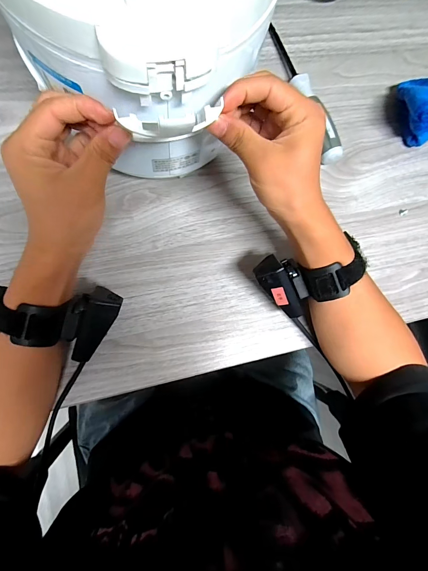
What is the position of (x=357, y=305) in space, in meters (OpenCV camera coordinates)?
(0.134, 0.018, 0.285)

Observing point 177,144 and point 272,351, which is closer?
point 177,144

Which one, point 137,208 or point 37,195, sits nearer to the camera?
point 37,195

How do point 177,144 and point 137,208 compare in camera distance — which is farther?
point 137,208

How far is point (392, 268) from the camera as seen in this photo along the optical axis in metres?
0.385

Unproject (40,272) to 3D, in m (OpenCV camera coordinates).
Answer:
(-0.132, -0.010, 0.230)

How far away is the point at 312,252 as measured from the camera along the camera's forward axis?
270mm

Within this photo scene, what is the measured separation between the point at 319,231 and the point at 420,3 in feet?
1.506

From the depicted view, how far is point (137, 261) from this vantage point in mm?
345

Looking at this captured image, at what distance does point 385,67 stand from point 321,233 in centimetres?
33.4

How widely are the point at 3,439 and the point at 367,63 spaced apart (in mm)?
597

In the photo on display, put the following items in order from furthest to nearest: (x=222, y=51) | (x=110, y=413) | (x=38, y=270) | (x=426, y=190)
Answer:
(x=110, y=413) → (x=426, y=190) → (x=38, y=270) → (x=222, y=51)

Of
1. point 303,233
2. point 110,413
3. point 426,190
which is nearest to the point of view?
point 303,233

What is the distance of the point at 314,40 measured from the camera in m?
0.410

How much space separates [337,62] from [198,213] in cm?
28.6

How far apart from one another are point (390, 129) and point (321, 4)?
20.1cm

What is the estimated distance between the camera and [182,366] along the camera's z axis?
0.339m

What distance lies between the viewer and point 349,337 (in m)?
0.299

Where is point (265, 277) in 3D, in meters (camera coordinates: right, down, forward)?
(0.051, -0.008, 0.304)

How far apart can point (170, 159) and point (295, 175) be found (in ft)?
0.426

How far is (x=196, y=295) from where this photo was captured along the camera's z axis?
350 millimetres

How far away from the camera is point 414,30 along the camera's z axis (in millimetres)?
432

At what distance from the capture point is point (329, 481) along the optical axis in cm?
25.0
